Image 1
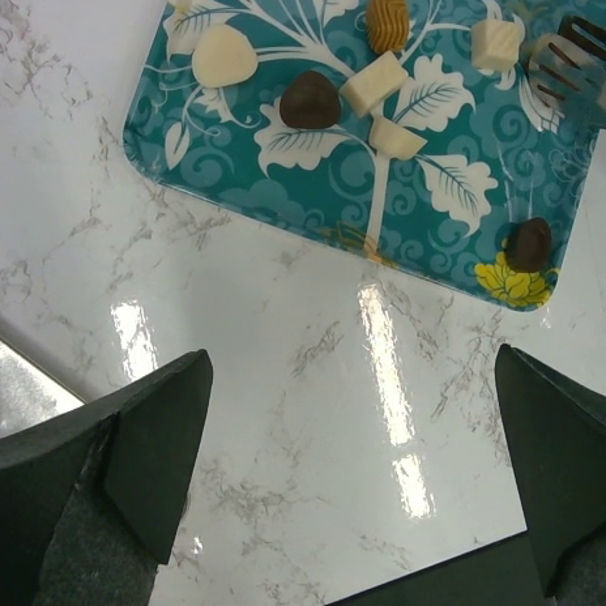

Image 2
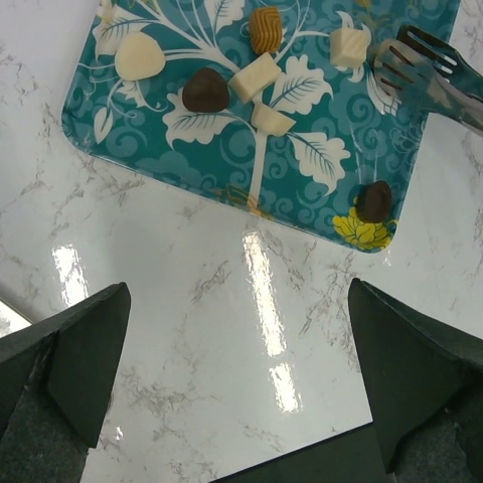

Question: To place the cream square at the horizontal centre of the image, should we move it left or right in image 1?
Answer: left

